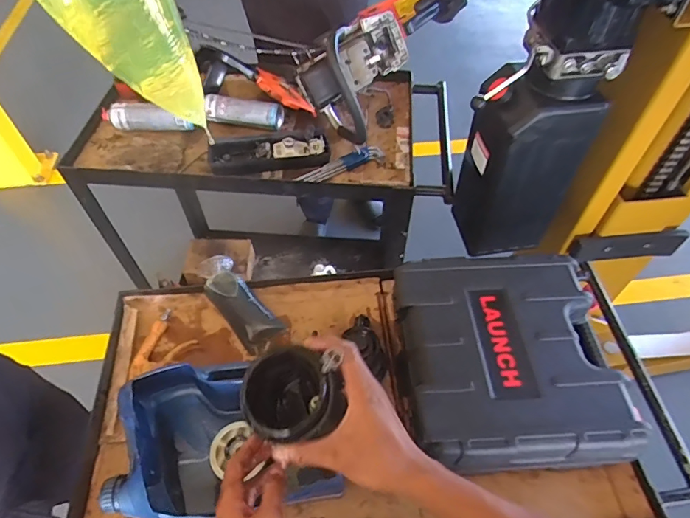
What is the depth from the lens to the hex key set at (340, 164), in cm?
108.7
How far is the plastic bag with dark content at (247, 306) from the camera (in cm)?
83.4
